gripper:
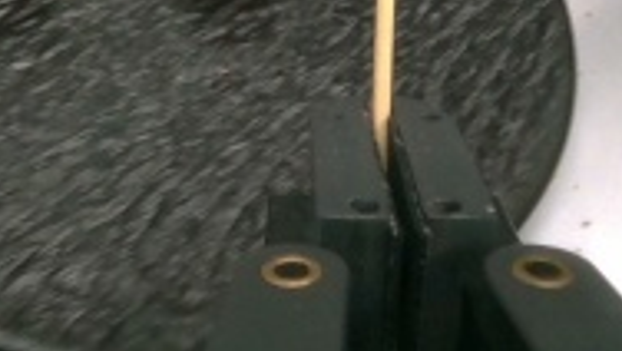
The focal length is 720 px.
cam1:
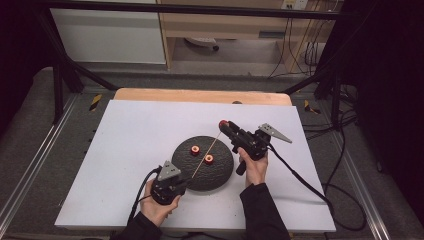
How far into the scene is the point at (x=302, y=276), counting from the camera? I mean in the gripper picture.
About 7.5 cm
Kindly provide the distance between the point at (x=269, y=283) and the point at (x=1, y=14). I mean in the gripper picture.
About 13.4 cm
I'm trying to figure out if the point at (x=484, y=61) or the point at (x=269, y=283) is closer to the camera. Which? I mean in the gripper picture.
The point at (x=269, y=283)
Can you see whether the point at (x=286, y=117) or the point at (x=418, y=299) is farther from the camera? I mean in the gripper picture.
The point at (x=286, y=117)
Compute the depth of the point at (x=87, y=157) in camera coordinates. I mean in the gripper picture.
About 15.6 cm
